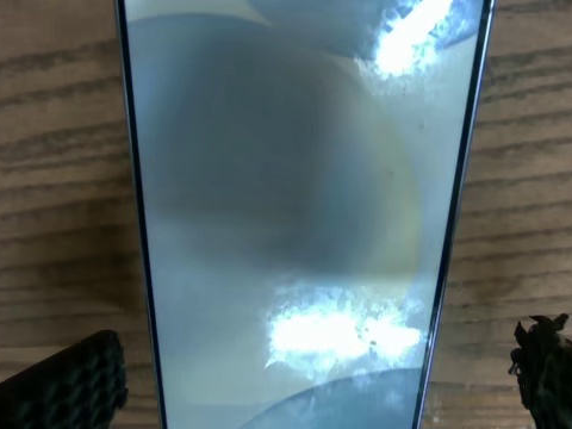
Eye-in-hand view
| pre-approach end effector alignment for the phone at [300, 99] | left by 0 cm, then up by 6 cm |
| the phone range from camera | 8 cm |
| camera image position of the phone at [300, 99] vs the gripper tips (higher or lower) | higher |
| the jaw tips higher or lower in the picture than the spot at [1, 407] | higher |
